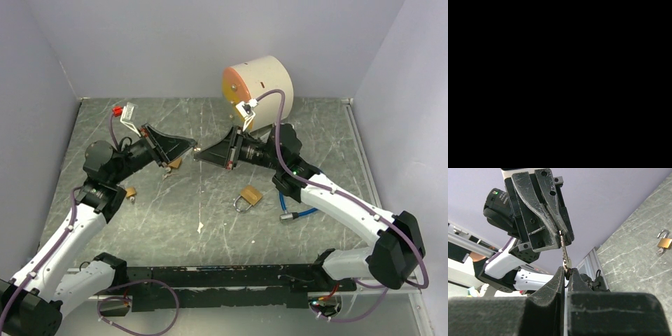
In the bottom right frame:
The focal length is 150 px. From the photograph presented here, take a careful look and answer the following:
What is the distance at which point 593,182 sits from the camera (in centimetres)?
60.4

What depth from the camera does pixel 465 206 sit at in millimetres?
703

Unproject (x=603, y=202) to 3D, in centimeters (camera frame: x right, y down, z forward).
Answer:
(19.2, -21.6, 64.9)

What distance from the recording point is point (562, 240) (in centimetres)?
13.0

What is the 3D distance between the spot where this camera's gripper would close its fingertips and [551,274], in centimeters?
76.1

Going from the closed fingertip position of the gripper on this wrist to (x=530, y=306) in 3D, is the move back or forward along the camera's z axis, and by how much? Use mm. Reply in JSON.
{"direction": "back", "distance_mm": 110}

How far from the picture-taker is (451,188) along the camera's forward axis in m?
0.66

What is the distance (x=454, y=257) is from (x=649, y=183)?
1046 millimetres

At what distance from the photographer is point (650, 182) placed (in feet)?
1.95

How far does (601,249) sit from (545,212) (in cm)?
61.2

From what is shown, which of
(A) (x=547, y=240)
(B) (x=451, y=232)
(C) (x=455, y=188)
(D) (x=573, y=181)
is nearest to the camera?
(A) (x=547, y=240)

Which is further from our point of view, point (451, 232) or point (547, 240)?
point (451, 232)

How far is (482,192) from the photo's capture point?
665 mm

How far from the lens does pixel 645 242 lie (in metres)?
0.51

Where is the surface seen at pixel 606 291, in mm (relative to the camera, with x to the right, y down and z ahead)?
(179, 150, 567)

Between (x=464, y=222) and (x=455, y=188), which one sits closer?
(x=455, y=188)

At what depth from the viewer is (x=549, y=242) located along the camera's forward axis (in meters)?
0.18

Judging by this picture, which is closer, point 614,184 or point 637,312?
point 637,312

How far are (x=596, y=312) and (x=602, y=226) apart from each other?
72.4cm

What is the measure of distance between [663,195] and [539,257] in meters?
0.62

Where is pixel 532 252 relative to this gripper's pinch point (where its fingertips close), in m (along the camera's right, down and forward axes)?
(-0.067, -0.016, 0.183)

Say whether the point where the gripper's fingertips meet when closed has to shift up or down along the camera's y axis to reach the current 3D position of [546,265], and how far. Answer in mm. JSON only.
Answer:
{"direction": "down", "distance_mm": 57}

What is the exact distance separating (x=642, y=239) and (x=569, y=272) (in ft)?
1.63

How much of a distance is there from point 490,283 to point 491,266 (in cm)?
8.5

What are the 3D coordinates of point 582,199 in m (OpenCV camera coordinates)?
(0.096, -0.225, 0.644)

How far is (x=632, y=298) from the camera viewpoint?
0.03 metres

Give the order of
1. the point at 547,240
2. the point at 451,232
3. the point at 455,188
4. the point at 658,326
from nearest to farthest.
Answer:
the point at 658,326
the point at 547,240
the point at 455,188
the point at 451,232
